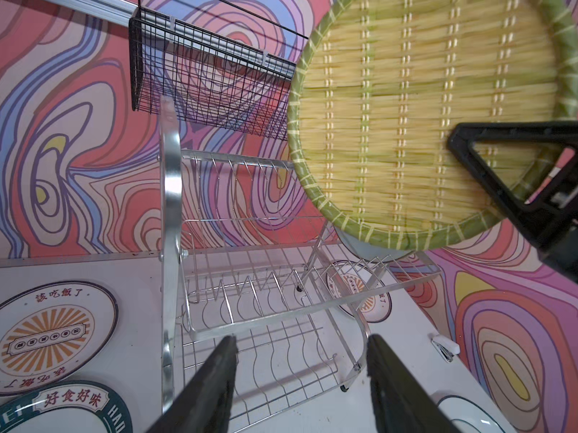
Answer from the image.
Measured from the camera, the green-rimmed plate located at (x=65, y=409) is 36.1 centimetres away.
When point (x=547, y=178) and point (x=497, y=375) are compared by camera distance, the farther is point (x=497, y=375).
In camera coordinates, the orange-sunburst plate located at (x=33, y=334) has a depth of 41.9 centimetres.
Of point (x=141, y=374) and point (x=473, y=348), the more distant from the viewpoint is point (x=473, y=348).
Point (x=488, y=38) and point (x=254, y=381) differ in depth, and the closer of them is point (x=488, y=38).
The camera sees point (x=23, y=209) at a depth of 48.7 centimetres.
